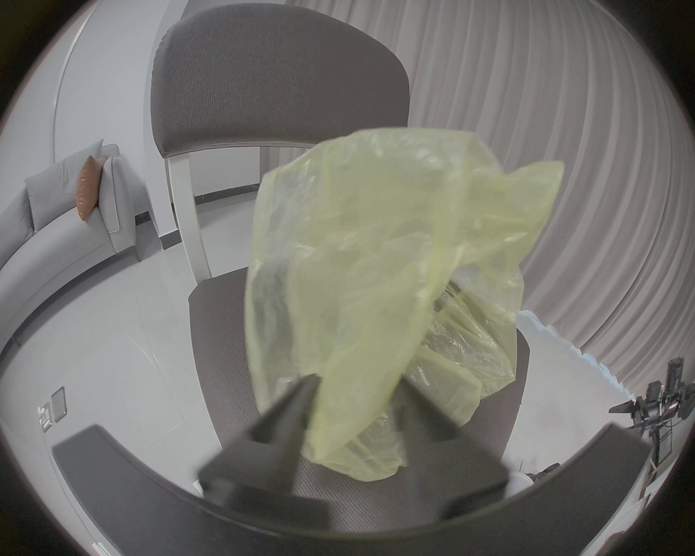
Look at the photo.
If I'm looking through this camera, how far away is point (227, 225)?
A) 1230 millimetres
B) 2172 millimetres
A) 1230 millimetres

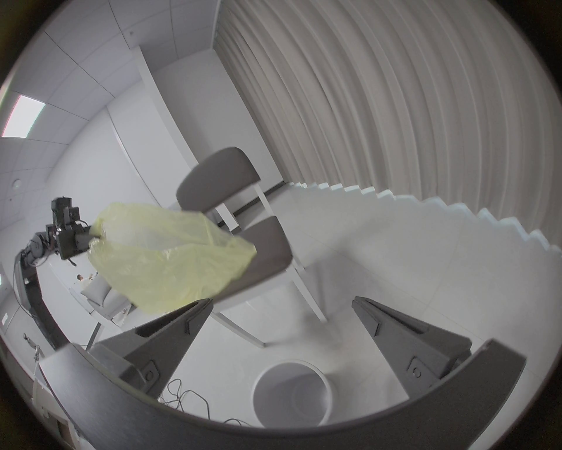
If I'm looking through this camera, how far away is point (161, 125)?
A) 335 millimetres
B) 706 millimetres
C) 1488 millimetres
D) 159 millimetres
C) 1488 millimetres

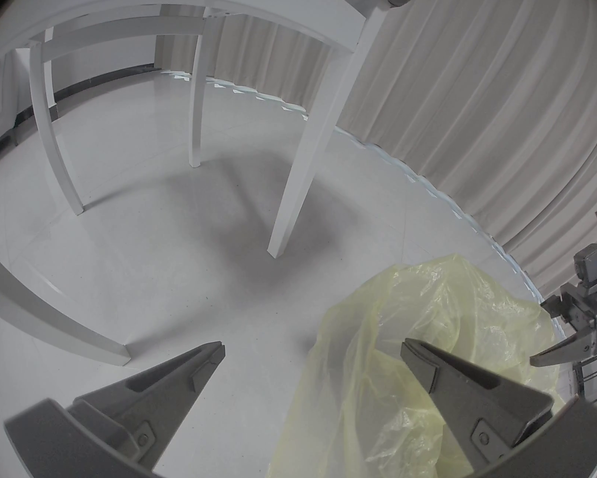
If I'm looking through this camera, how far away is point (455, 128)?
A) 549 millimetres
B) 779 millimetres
B) 779 millimetres

